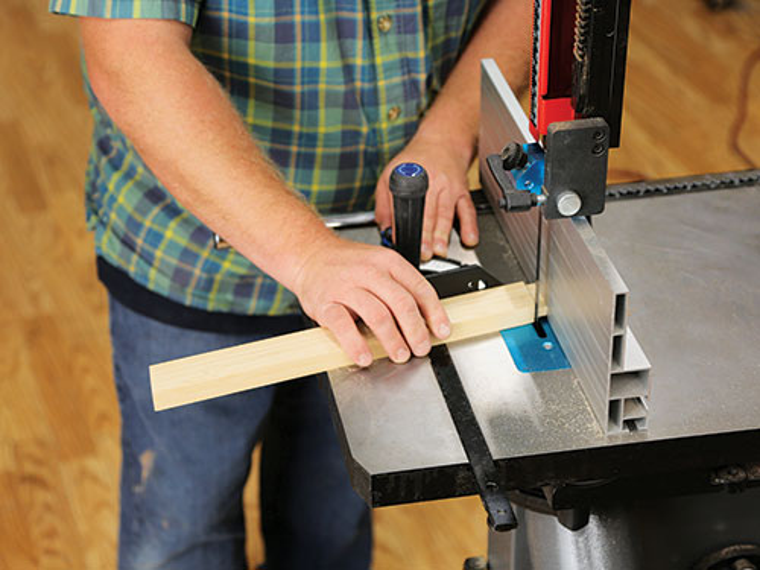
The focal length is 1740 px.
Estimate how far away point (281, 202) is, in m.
1.72
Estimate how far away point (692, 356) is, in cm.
157.5
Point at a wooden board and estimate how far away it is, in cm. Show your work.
Location: (321, 350)
Edges: (151, 386), (531, 301)
Span in pixels = √((531 - 151)² + (386 - 301)²) = 389 px
Physical span ≈ 36.0 cm
Depth = focal length · physical span / span in pixels = 1740 · 36.0 / 389 = 161.0 cm
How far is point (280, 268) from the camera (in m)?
1.69
